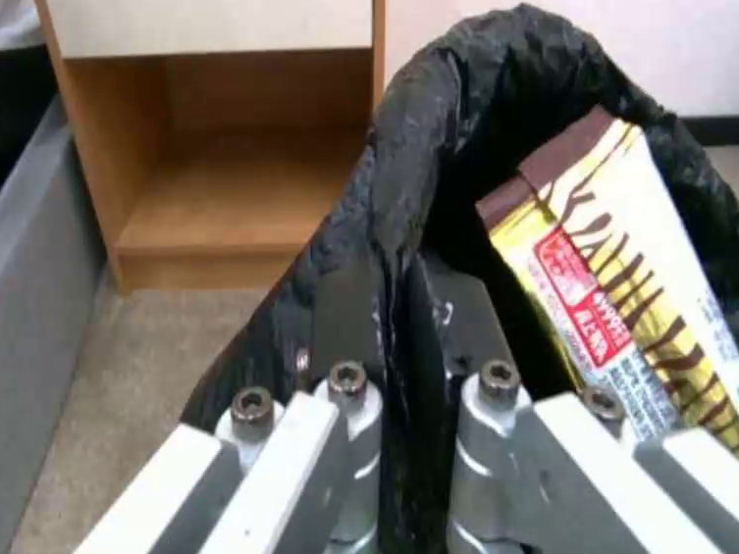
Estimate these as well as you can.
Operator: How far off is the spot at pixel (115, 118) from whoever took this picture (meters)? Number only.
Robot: 0.669
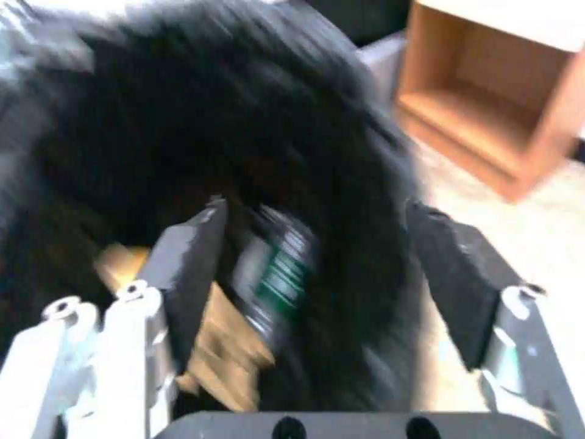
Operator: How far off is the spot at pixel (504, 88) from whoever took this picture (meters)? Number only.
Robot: 0.958
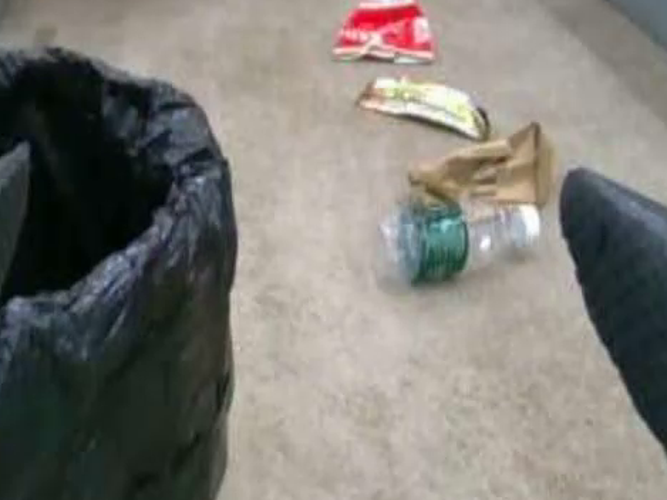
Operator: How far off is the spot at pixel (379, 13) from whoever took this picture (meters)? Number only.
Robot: 1.198
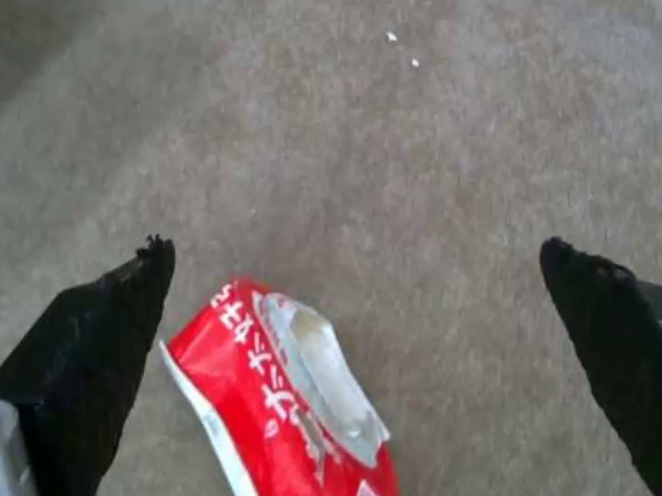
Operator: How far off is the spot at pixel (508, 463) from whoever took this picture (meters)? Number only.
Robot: 0.266
